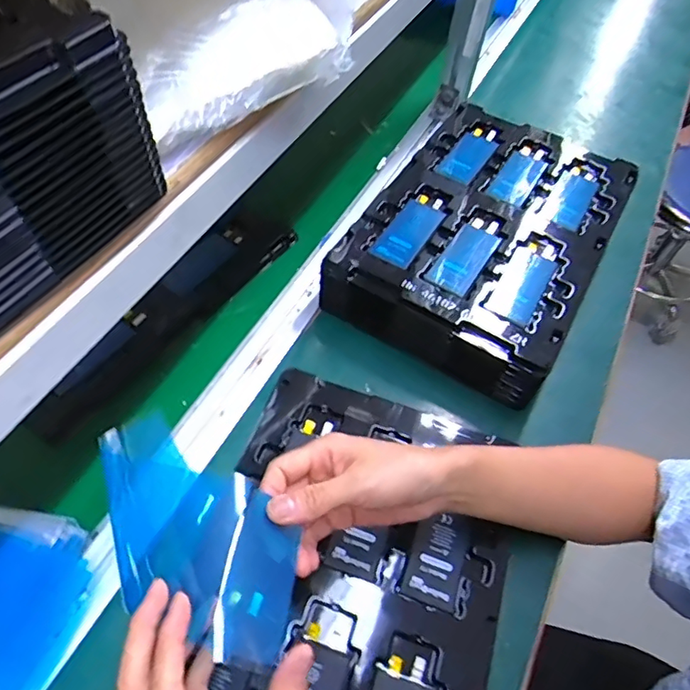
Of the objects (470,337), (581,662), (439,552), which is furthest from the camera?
(581,662)

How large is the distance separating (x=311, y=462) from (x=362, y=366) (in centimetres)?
17.8

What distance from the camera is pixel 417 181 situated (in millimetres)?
592

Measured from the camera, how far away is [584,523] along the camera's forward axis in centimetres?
43.1

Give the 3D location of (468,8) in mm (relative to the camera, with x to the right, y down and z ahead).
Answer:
(155, -420, 680)

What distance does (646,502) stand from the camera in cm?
42.6

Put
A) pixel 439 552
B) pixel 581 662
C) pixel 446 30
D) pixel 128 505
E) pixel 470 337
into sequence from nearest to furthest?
pixel 128 505 < pixel 439 552 < pixel 470 337 < pixel 581 662 < pixel 446 30

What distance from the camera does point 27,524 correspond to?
1.310ft

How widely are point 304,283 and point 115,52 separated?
0.357 meters

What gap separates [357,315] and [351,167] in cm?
31.2

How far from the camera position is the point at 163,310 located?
1.850 feet

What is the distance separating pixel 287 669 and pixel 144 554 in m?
0.137

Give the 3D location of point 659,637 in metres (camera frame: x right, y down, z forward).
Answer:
(0.321, 0.299, 0.557)

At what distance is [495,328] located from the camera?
19.09 inches

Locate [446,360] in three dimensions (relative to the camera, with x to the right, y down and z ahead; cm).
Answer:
(9.7, 1.5, 52.0)

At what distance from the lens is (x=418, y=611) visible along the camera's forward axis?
401 mm

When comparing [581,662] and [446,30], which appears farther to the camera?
[446,30]

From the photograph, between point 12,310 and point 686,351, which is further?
point 686,351

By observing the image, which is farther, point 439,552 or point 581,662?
point 581,662

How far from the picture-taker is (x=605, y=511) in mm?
430

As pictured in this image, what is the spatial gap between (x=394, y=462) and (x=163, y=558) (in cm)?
17.0

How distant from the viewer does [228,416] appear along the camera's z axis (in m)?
0.497

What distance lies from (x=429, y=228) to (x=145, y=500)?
1.180 ft
